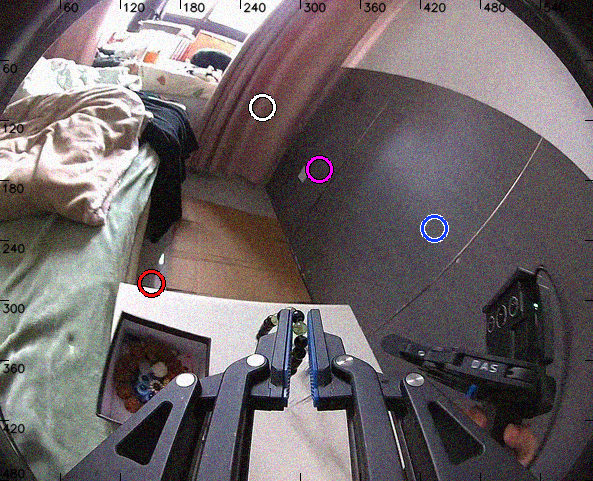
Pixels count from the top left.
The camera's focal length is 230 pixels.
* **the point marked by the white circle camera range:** 1.261 meters
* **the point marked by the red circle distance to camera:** 0.732 meters
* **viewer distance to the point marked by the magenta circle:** 1.257 meters
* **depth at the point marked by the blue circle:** 0.673 meters
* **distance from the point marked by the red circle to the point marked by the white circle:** 1.254 meters
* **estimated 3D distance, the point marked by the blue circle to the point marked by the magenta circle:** 0.791 meters
